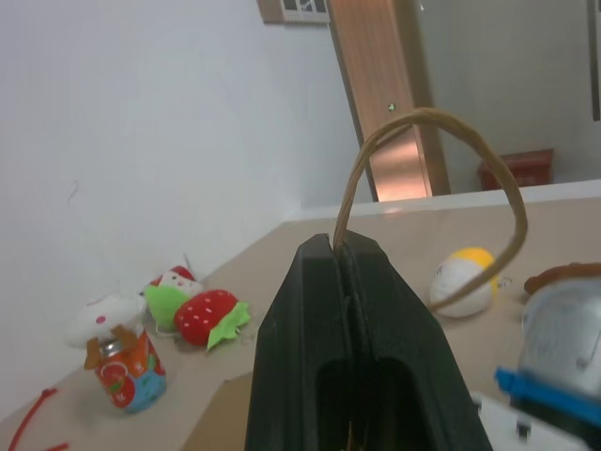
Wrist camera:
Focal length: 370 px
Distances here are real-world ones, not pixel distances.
Between the spot at pixel (98,226) and the spot at pixel (238,311), the distance is 10.4 inches.
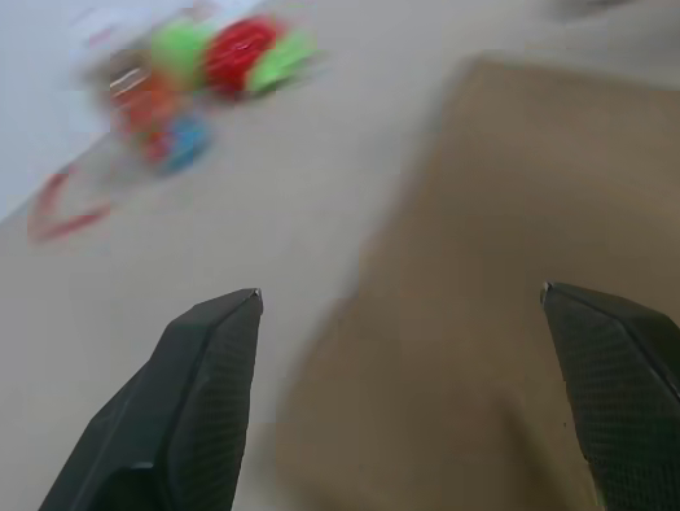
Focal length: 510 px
Between the spot at pixel (21,214) and the spot at pixel (215,87), the distance is 9.2 inches.
